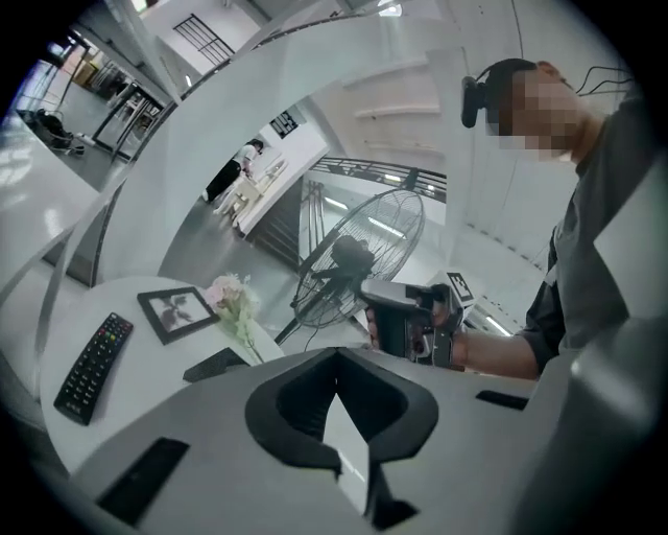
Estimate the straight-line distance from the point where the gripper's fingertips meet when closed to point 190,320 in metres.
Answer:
0.34

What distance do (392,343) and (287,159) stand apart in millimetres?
3258

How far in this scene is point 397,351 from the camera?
20.2 cm

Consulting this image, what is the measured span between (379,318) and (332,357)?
13.8 cm

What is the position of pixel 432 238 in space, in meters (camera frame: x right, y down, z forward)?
(1.875, -0.558, 2.679)

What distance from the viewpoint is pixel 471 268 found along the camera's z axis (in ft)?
8.04

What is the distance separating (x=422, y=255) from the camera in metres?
3.04

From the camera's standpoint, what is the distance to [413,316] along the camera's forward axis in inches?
8.05

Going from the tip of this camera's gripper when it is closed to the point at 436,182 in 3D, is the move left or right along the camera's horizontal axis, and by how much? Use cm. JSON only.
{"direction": "right", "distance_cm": 203.7}

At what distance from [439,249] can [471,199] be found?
129.4cm

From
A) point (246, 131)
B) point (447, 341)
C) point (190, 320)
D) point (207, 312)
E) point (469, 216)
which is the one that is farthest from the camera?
point (469, 216)

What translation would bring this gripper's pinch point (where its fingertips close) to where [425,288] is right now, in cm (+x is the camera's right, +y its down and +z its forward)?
(12.1, -2.4, 9.3)

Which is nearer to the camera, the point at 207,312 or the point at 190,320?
the point at 190,320

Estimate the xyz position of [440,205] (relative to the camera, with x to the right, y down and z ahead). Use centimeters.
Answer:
(178.3, -104.5, 222.7)

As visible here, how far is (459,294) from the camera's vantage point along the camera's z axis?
0.645ft

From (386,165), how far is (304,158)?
2.15 metres

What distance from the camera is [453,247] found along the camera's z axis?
2.38 m

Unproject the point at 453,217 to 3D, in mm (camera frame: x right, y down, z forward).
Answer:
(1710, -719, 1881)

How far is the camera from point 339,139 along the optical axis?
4.53m

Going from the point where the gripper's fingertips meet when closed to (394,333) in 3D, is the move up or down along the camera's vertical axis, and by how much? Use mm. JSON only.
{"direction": "down", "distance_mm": 40}

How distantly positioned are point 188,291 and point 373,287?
417mm

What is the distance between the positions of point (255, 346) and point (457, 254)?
3.35 m

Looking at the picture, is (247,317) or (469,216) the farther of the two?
(469,216)

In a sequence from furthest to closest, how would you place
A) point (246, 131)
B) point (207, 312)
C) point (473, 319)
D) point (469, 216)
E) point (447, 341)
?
point (473, 319)
point (469, 216)
point (246, 131)
point (207, 312)
point (447, 341)

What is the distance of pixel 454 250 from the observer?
8.162 feet

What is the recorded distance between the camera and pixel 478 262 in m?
2.20
